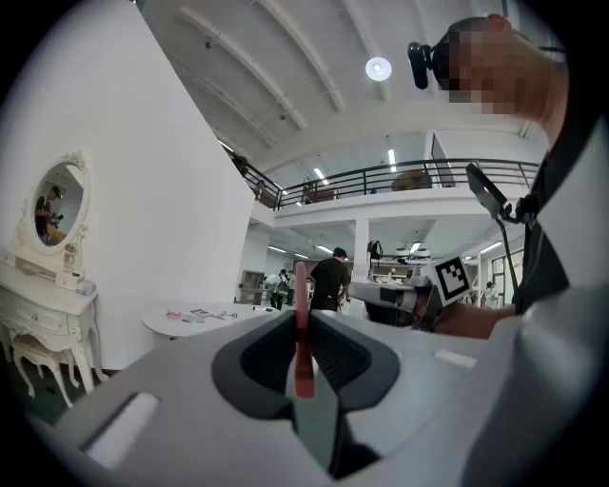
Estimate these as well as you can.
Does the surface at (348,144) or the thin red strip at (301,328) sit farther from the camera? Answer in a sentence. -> The surface at (348,144) is the farther one.
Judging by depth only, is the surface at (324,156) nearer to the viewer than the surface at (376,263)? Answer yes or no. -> No
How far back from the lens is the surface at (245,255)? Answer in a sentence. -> It's 454 cm away.
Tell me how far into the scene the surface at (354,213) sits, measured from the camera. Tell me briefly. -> 271 cm, roughly.
